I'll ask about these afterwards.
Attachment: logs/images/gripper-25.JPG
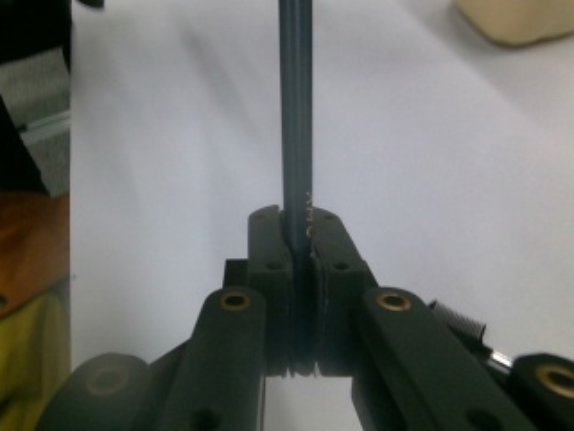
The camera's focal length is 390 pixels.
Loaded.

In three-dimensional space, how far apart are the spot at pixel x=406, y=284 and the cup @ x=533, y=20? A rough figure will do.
0.20 metres
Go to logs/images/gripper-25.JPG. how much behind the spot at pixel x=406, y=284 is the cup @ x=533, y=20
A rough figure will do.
0.07 metres
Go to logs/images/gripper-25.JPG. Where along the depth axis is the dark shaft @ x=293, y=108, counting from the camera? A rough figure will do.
0.08 metres
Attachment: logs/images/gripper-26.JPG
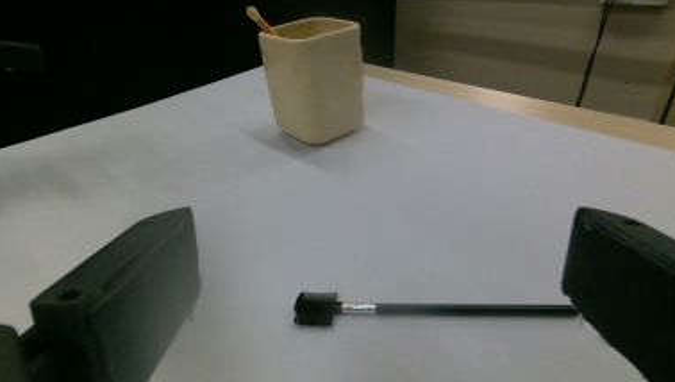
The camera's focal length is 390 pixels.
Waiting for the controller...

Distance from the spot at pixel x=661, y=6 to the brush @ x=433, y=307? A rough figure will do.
1.35 metres
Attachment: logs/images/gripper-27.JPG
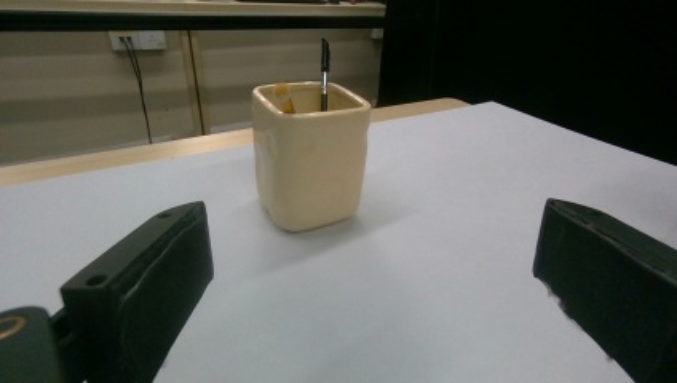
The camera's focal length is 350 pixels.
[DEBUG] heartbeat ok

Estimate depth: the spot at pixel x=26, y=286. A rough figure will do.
0.24 metres
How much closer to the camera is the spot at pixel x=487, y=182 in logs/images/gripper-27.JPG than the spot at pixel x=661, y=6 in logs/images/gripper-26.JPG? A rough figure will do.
0.67 metres
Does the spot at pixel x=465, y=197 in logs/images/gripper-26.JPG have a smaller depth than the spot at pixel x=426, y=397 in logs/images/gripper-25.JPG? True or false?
false
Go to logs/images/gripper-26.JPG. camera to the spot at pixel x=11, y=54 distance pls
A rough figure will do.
0.37 metres
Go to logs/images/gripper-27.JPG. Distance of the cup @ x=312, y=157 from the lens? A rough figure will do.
0.26 metres
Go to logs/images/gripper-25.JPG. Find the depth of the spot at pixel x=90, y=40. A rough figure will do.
0.33 metres
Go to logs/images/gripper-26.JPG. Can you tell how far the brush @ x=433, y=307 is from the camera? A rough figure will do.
0.22 metres
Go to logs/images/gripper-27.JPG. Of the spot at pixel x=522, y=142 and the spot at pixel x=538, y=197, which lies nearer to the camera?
the spot at pixel x=538, y=197
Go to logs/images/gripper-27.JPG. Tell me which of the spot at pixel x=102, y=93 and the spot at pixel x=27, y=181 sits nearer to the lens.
the spot at pixel x=27, y=181
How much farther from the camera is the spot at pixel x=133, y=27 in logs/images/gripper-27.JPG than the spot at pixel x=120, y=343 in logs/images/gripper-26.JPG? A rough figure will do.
0.81 metres
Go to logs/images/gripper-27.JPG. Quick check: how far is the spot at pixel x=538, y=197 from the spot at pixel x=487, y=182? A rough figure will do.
0.06 metres
